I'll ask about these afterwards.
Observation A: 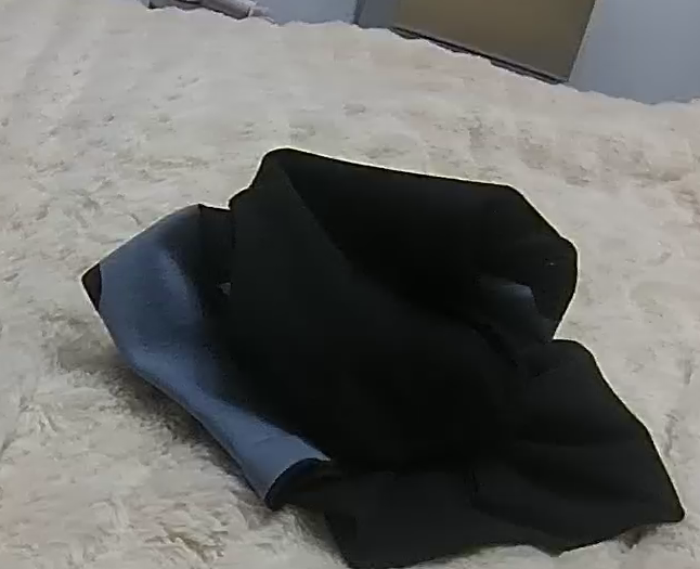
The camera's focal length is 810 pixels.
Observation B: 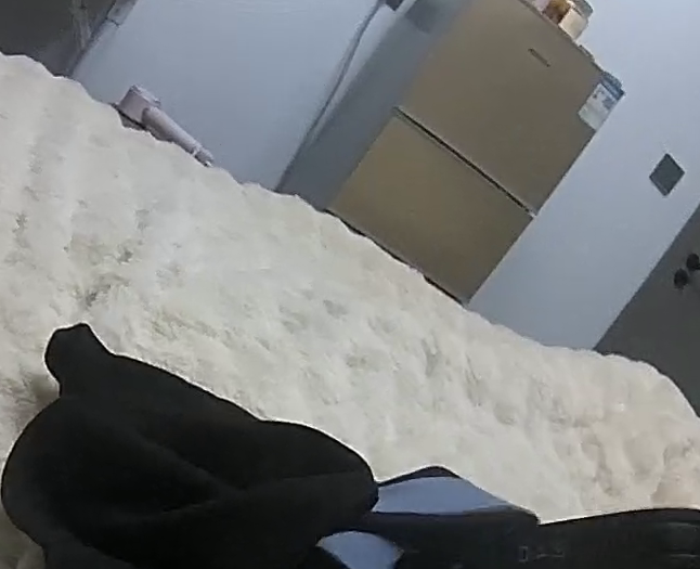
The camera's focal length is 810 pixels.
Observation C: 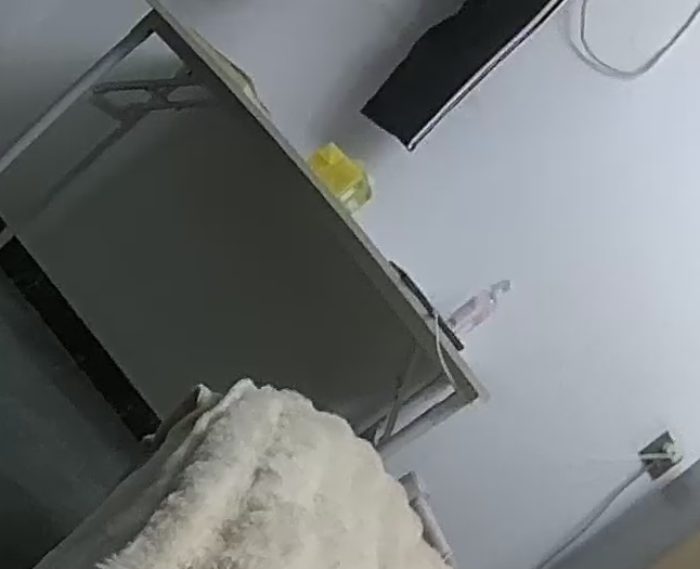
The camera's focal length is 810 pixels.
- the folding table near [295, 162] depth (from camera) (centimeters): 149.7
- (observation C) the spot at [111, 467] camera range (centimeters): 164.8
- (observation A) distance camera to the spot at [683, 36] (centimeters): 190.6
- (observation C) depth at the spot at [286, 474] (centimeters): 67.4
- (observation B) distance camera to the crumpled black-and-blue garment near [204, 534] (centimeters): 27.7
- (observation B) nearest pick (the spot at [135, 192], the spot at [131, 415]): spot at [131, 415]
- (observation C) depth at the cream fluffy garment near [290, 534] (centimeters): 55.4
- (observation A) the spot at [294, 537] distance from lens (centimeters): 29.7
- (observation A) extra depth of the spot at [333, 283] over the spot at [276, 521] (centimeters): 6.3
